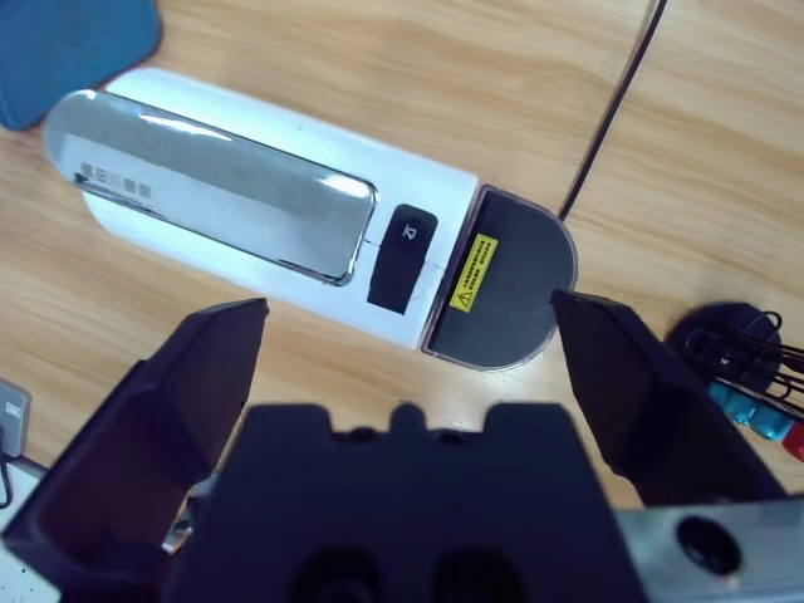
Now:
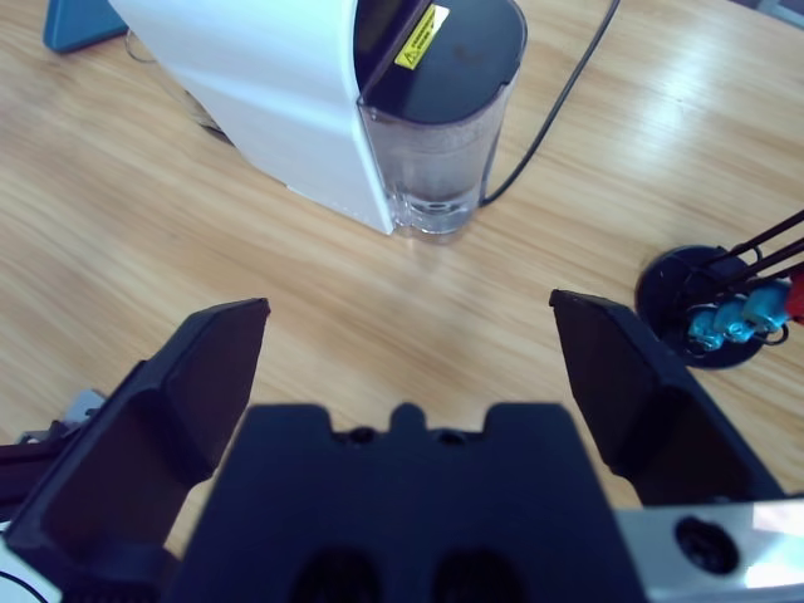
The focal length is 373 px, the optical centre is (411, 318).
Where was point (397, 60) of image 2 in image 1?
[452, 303]
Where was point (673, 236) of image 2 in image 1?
[702, 291]
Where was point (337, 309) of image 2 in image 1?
[394, 387]
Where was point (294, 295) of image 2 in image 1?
[354, 378]
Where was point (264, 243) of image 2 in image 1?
[315, 332]
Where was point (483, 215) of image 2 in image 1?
hidden
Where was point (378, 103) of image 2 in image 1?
[441, 348]
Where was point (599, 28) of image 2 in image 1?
[639, 35]
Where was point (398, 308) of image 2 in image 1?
[448, 381]
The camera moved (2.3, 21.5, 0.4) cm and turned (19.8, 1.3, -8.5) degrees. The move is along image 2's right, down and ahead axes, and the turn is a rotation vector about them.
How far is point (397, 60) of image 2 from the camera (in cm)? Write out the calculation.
Same point in image 1: (452, 303)
Lens distortion: small
With the camera's turn undone = (452, 303) rotated by (-19.8, -1.3, 8.5) degrees = (437, 441)
Disparity in y = 441 - 60 = 381 px
Pixels from centre = 441 - 318 = 123 px
Depth = (focal length * move down - pixels from centre * move ahead) / disparity = (373 * 21.5 - 123 * 0.4) / 381 = (8019.5 - 49.2) / 381 = 7970.3 / 381 = 20.9 cm
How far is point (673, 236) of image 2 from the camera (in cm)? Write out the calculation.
Same point in image 1: (702, 291)
Lens distortion: small
With the camera's turn undone = (702, 291) rotated by (-19.8, -1.3, 8.5) degrees = (695, 467)
Disparity in y = 467 - 236 = 231 px
Pixels from centre = 467 - 318 = 149 px
Depth = (focal length * move down - pixels from centre * move ahead) / disparity = (373 * 21.5 - 149 * 0.4) / 231 = (8019.5 - 59.6) / 231 = 7959.9 / 231 = 34.5 cm
